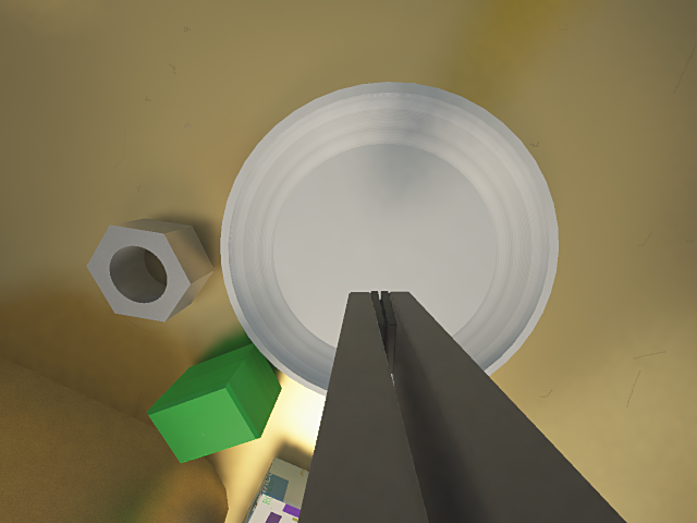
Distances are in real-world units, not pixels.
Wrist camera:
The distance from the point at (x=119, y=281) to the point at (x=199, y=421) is 6.8 centimeters.
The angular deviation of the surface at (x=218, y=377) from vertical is 0°.
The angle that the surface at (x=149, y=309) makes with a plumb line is 90°.
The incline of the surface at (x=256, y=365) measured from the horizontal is 90°.
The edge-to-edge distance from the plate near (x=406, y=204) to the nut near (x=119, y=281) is 1.0 centimeters.
